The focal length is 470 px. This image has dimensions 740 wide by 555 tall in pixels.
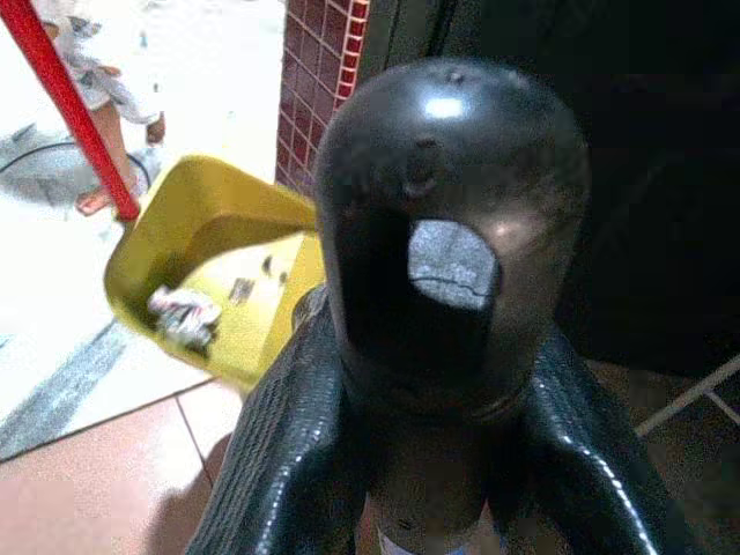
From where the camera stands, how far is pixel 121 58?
3.033ft

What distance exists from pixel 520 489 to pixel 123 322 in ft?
1.52

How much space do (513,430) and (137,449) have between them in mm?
870

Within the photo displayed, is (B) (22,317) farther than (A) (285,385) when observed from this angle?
Yes

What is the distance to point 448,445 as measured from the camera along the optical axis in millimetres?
60

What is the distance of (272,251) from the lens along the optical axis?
2.038 ft

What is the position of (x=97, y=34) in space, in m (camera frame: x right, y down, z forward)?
(-0.506, -0.441, 0.868)

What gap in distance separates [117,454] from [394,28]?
0.77 metres

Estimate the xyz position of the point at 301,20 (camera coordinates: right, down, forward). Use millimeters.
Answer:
(-94, -339, 630)

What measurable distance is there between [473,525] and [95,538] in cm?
82.8

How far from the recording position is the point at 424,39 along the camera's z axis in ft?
1.87

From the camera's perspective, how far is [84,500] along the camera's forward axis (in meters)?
0.72

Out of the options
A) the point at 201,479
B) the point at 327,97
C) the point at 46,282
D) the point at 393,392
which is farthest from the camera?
the point at 46,282

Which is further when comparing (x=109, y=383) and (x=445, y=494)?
(x=109, y=383)

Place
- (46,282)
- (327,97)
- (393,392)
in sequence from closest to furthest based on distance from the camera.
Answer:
1. (393,392)
2. (327,97)
3. (46,282)

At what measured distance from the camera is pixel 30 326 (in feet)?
2.89

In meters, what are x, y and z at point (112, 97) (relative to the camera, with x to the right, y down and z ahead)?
(-0.557, -0.376, 1.009)

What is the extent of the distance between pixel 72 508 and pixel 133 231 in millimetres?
499

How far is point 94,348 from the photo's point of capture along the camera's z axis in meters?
0.88

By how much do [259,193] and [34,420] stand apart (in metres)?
0.57

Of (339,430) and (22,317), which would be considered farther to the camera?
(22,317)

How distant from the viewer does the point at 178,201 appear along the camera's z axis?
1.867ft

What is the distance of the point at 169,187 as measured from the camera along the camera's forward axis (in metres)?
0.55
